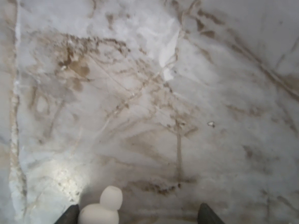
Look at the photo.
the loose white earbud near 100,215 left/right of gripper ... Left
